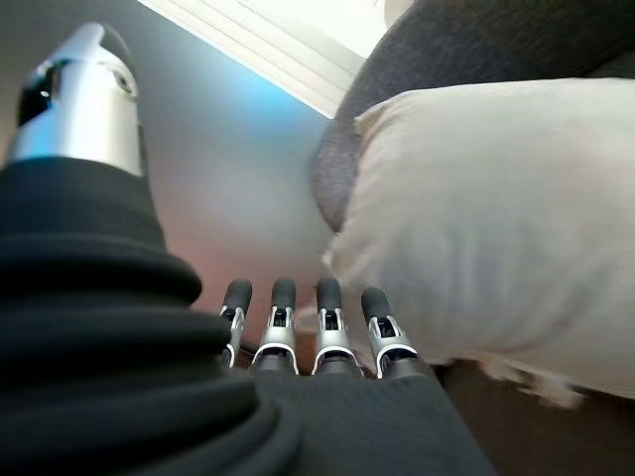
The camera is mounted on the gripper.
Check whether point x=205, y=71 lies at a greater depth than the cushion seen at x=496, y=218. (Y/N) Y
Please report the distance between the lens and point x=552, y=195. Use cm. 24.6
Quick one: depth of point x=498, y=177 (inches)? 10.5
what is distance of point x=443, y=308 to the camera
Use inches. 10.9
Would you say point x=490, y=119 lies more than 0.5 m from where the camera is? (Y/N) N
